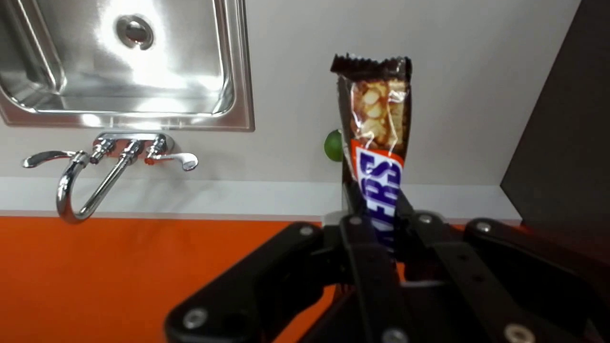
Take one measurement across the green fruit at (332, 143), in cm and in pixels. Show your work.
Actual size ~ 5.6 cm
Edges: (332, 131), (334, 160)
Apparent size = sqrt((334 - 332)**2 + (160 - 131)**2) = 29 px
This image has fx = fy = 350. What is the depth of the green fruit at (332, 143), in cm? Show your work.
Depth = focal length * actual size / apparent size = 350 * 5.6 / 29 = 67.6 cm
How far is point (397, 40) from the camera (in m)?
0.575
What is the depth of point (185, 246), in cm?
63.1
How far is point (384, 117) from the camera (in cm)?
13.9
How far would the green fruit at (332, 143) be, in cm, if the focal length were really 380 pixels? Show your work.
Depth = focal length * actual size / apparent size = 380 * 5.6 / 29 = 73.4 cm
